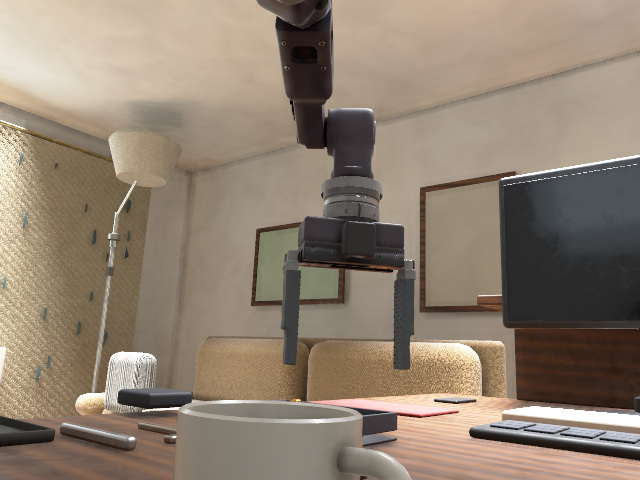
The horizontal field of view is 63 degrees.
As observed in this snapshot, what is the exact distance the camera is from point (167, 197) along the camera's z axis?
5284mm

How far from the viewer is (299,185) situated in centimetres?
457.1

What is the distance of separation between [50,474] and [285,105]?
3.70m

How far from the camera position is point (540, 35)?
117.86 inches

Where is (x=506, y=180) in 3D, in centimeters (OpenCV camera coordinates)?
(56.9, -18.2, 160.8)

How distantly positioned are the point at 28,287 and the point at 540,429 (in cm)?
418.1

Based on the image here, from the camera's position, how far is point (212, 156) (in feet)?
16.68

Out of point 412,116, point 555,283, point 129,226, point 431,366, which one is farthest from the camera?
point 129,226

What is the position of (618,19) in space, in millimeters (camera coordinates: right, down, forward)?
(1602, -1183, 2827)

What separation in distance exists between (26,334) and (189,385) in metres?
1.50

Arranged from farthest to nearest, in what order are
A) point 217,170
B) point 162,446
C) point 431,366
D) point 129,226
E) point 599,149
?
point 217,170
point 129,226
point 599,149
point 431,366
point 162,446

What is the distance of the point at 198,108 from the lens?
13.412 ft

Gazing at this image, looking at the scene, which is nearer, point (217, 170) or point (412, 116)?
point (412, 116)

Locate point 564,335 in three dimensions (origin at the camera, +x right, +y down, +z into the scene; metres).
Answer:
(0.813, 0.318, 1.752)

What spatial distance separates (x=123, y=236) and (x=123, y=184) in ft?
1.57

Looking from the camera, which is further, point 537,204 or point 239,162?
point 239,162

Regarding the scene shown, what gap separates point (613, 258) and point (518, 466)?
3.121 feet

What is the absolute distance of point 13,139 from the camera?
4.11m

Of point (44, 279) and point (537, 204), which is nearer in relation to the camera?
point (537, 204)

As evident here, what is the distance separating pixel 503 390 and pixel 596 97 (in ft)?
6.20

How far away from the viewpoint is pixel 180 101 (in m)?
3.99

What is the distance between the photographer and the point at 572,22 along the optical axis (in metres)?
2.87

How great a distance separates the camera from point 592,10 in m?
2.77
